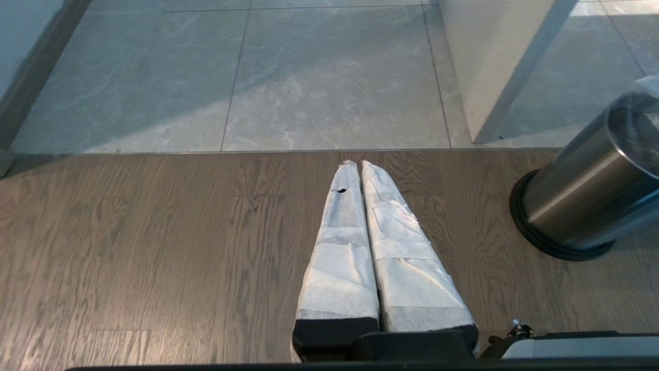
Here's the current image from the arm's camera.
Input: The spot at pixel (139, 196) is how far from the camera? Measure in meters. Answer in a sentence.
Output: From the lens, the spot at pixel (139, 196) is about 0.830 meters away.
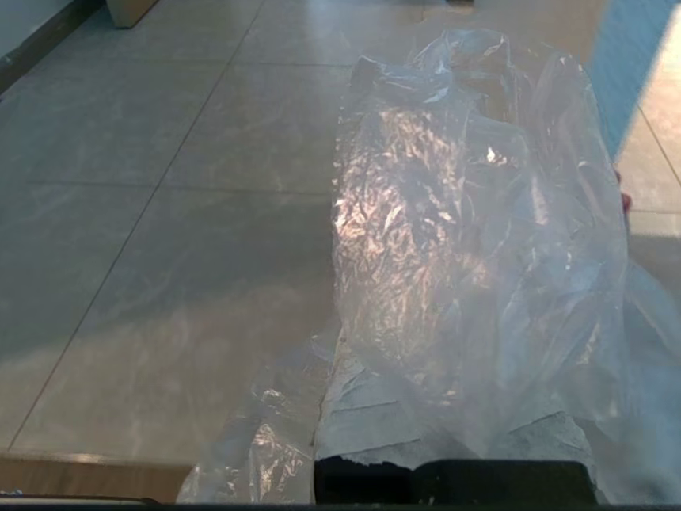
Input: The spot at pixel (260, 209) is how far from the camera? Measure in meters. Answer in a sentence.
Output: From the lens, the spot at pixel (260, 209) is about 1.131 meters away.
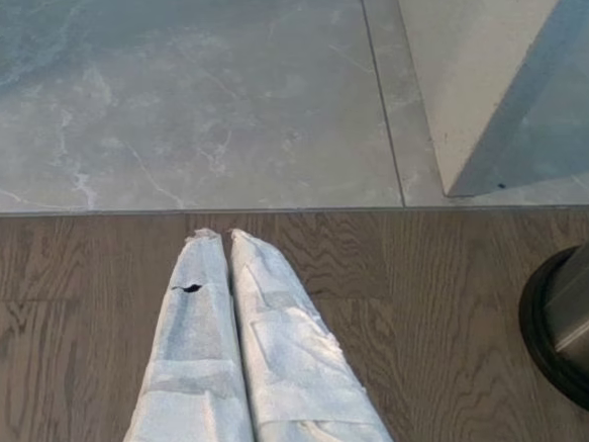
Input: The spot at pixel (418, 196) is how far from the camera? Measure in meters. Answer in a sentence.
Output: From the lens, the spot at pixel (418, 196) is about 0.940 meters away.
